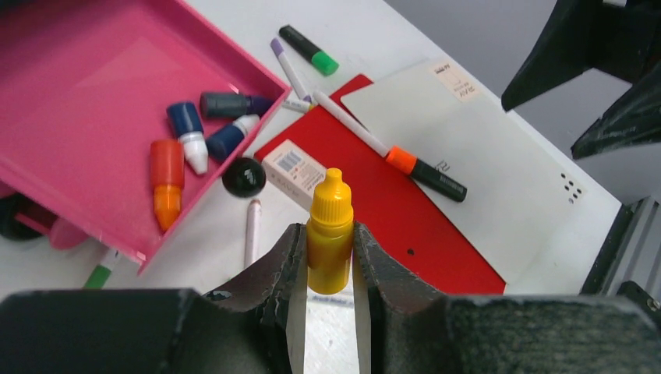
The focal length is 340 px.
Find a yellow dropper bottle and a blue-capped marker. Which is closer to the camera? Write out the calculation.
Yellow dropper bottle: at (329, 226), depth ≈ 12.8 cm
Blue-capped marker: at (182, 112), depth ≈ 23.3 cm
Depths: 12.8 < 23.3
Closer: yellow dropper bottle
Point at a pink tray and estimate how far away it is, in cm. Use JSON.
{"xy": [106, 58], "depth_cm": 23.8}
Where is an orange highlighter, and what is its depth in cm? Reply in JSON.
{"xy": [166, 152], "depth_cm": 21.7}
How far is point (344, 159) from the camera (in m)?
0.397
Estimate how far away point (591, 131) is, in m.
0.205
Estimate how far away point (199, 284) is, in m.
0.302
